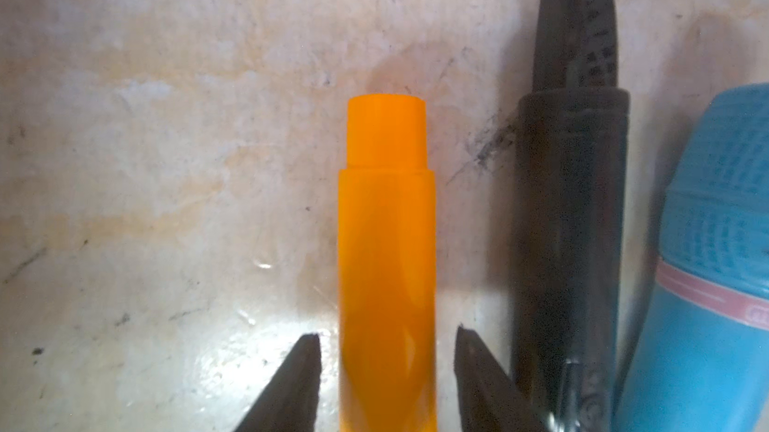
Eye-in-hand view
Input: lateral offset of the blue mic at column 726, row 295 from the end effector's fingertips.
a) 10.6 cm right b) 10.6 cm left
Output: a
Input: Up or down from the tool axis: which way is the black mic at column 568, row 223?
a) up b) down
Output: a
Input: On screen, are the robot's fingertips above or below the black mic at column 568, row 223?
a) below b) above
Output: a
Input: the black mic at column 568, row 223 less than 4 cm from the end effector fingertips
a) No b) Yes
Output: a
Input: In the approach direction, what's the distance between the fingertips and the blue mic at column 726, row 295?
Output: 1.0 cm
